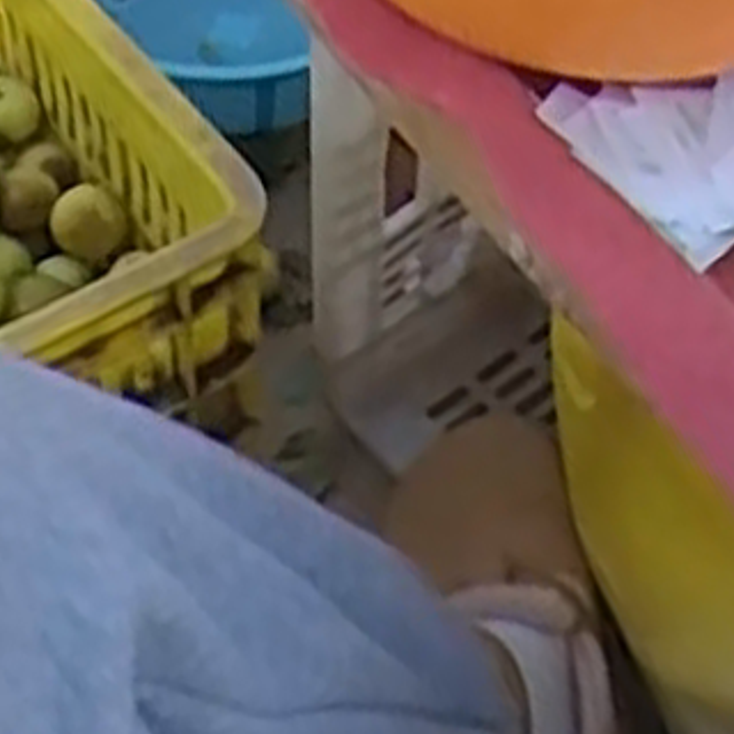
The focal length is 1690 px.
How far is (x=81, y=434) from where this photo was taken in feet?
1.486

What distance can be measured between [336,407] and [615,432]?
0.257 metres

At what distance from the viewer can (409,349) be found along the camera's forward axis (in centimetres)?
95.3

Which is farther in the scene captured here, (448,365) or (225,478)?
(448,365)

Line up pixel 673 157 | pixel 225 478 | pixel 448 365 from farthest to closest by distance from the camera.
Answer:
pixel 448 365 → pixel 673 157 → pixel 225 478

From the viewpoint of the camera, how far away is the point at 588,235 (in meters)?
0.510

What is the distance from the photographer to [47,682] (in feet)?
1.372

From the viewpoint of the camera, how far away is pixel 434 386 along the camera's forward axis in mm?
959

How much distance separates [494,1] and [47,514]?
224 mm

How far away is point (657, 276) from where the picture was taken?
0.502 metres

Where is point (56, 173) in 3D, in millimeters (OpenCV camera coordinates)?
(-151, -94, 809)

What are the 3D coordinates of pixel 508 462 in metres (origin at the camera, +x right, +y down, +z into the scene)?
(0.070, 0.047, 0.851)

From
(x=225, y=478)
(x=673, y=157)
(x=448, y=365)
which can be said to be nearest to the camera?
(x=225, y=478)

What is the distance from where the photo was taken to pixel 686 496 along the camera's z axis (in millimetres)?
707

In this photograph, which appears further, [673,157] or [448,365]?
[448,365]

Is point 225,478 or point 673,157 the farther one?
point 673,157

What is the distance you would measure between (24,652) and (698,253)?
0.834 ft

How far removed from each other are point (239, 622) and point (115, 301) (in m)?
0.214

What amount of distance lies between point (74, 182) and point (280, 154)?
0.321m

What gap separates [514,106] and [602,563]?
303mm

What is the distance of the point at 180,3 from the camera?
46.92 inches

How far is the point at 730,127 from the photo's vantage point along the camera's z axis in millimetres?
570

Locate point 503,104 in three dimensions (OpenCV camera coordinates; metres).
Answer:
(0.044, -0.085, 0.545)
